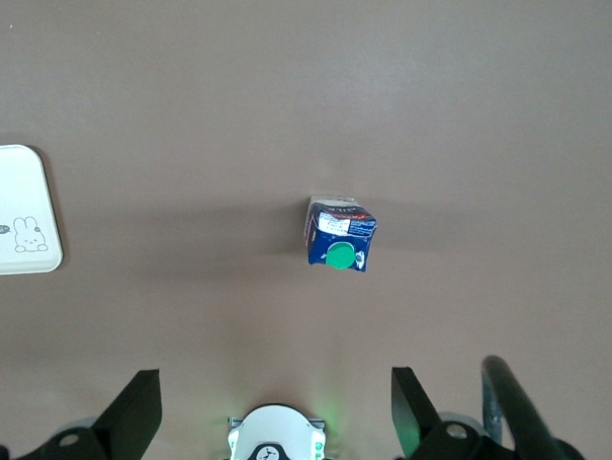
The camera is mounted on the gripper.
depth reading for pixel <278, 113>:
0.62 meters
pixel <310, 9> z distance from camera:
0.58 meters
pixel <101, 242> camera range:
0.68 meters
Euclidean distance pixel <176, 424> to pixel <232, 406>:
0.12 meters
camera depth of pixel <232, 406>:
0.75 meters
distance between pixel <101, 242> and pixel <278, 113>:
0.38 meters
